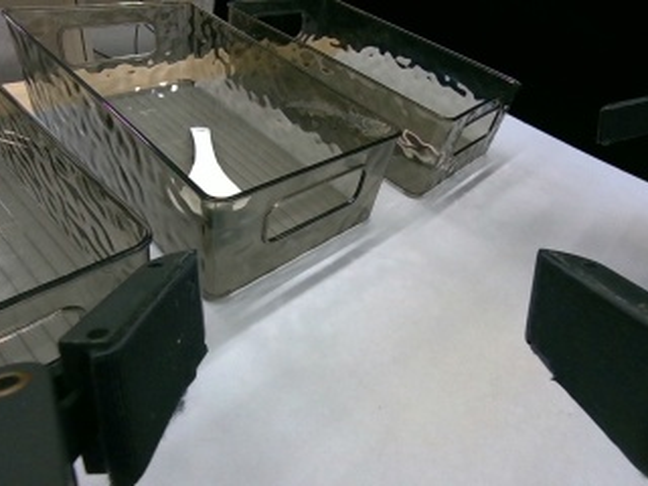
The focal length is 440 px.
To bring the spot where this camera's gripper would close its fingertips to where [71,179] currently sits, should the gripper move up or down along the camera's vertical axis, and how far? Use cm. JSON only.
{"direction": "up", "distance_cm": 3.9}

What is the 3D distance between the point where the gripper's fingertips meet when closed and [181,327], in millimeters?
49

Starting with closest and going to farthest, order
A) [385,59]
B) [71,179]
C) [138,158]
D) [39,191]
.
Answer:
[71,179] → [138,158] → [39,191] → [385,59]

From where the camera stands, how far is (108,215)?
20.6 centimetres

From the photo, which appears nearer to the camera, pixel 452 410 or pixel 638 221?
pixel 452 410

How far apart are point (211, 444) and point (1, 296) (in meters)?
0.138

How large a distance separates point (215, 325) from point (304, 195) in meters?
0.138

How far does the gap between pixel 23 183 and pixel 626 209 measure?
52.9cm

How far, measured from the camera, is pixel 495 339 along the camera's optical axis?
27.8 centimetres

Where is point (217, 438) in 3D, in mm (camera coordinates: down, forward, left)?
(90, 203, 49)

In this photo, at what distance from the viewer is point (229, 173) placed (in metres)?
0.351

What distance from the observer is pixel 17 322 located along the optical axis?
0.154 m

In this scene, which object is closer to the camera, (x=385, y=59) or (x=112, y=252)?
(x=112, y=252)

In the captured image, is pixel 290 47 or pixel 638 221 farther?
pixel 638 221

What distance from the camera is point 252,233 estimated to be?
23.9 cm

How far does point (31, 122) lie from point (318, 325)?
0.615 ft

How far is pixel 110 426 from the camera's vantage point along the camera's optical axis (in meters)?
0.066

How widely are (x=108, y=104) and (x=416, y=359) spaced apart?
228mm

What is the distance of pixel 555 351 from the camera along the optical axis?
0.085 m

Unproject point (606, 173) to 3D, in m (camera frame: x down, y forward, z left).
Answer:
(-0.079, 0.491, -0.322)

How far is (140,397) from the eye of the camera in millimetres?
71

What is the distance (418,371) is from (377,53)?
1.290 ft

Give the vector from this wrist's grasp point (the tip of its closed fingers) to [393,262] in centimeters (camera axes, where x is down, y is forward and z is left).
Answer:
(0.6, 20.0, -3.8)

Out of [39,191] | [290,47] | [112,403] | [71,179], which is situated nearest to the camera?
[112,403]

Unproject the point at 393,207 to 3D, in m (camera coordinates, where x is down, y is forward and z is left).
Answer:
(-0.029, 0.363, -0.058)

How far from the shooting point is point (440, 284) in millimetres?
306

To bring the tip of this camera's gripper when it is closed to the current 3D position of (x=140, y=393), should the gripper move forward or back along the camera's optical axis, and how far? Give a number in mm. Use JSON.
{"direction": "back", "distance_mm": 43}
